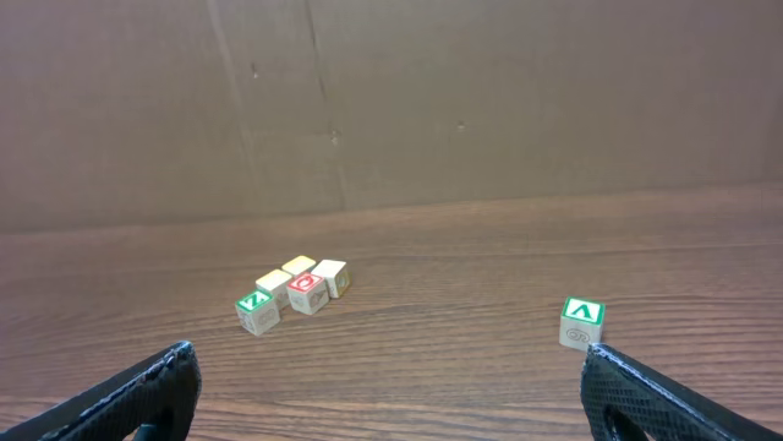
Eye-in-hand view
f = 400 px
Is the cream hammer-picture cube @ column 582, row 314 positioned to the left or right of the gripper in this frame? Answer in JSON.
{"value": "right"}
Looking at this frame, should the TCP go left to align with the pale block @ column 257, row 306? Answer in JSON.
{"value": true}
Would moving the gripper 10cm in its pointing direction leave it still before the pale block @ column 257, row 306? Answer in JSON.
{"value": true}
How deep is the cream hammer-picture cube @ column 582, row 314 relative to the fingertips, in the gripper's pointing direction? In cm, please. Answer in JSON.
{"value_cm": 18.6}
